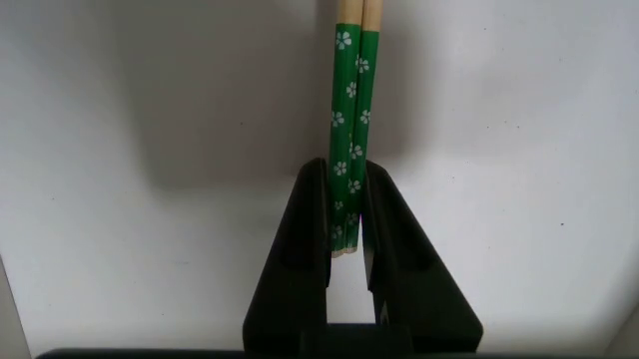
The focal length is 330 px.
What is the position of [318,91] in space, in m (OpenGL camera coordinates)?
(0.000, 0.035, -0.129)

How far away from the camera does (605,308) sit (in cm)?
20.0

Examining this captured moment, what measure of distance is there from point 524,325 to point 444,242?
0.085 m

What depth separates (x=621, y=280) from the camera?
0.631 ft

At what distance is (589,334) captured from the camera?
20.8 centimetres

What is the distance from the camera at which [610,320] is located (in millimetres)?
205

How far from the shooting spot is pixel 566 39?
0.137m

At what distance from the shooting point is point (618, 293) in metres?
0.196

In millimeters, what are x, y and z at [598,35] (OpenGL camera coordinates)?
(118, 61, -137)

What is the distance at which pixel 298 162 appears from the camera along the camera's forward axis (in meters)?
0.140

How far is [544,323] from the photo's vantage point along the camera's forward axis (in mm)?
197

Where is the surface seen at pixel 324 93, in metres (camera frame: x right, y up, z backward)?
(0.003, 0.034, -0.130)

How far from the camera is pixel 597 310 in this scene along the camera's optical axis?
7.87 inches
